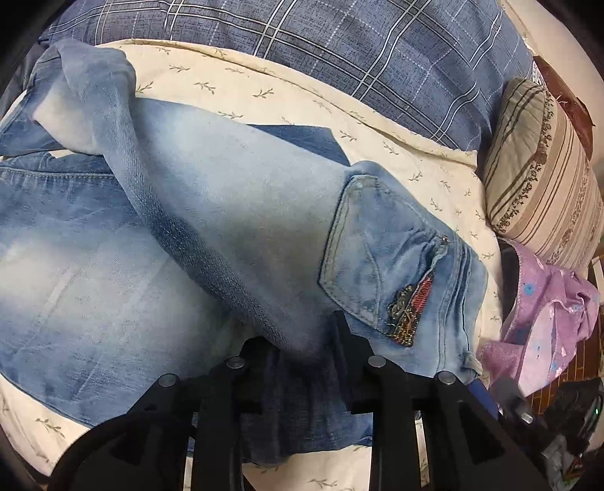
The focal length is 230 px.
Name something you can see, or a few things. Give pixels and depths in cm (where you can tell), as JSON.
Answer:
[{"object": "blue plaid cover", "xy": [378, 49]}, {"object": "purple garment", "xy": [544, 321]}, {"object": "cream leaf-print sheet", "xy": [264, 91], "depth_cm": 19.6}, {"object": "striped pillow", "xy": [544, 181]}]

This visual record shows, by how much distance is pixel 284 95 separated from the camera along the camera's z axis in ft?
0.675

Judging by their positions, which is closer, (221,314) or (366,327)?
(221,314)

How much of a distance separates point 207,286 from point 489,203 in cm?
43.7

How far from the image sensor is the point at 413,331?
143 mm

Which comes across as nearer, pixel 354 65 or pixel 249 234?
pixel 249 234

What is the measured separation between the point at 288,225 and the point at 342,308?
0.054 meters

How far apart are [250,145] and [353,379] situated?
0.128 m

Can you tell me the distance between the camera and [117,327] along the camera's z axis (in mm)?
83

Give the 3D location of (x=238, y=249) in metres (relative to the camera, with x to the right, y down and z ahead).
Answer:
(-0.031, -0.003, 0.106)

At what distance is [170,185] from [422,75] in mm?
330

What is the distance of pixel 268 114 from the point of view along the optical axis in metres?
0.189

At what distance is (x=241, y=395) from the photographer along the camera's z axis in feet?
0.207

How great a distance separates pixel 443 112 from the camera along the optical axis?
246 millimetres

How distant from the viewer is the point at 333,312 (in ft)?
0.378

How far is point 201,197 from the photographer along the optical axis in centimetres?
10.4

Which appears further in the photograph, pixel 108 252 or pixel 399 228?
pixel 399 228

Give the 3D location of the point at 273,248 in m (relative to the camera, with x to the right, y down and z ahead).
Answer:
(-0.015, -0.004, 0.115)
